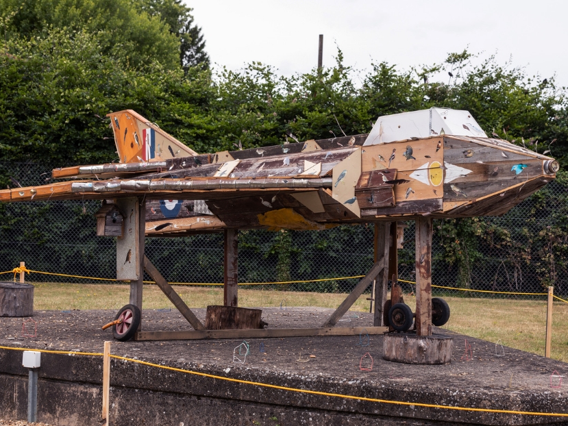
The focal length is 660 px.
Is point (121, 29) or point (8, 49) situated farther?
point (121, 29)

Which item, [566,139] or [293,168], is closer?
[293,168]

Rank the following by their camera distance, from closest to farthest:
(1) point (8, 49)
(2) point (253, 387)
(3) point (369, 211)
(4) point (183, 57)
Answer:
(2) point (253, 387)
(3) point (369, 211)
(1) point (8, 49)
(4) point (183, 57)

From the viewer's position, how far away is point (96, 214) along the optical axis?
7512mm

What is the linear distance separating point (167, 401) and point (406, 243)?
1004cm

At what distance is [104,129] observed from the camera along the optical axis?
50.8 ft

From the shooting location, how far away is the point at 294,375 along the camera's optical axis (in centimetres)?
540

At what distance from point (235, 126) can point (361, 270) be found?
15.1 ft

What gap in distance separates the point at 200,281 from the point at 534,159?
10486 mm

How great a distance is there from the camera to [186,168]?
8.47 m

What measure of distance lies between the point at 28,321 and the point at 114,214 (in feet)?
8.03

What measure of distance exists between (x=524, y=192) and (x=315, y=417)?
110 inches

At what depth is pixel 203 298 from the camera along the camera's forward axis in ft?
45.7

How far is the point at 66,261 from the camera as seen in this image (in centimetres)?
1523

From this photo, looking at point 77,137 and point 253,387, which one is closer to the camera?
point 253,387

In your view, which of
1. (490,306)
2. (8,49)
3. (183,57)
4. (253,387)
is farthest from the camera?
(183,57)

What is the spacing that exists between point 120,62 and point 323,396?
1664cm

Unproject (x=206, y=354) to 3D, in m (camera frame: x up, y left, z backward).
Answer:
(-1.36, 0.74, -6.37)

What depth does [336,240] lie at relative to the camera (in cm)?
1520

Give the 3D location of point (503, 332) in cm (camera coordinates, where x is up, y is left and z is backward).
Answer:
(-196, -360, -1088)

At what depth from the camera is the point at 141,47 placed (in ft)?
100

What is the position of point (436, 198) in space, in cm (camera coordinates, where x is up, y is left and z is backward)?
(14, -143, -620)

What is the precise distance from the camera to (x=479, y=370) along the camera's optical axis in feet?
19.8
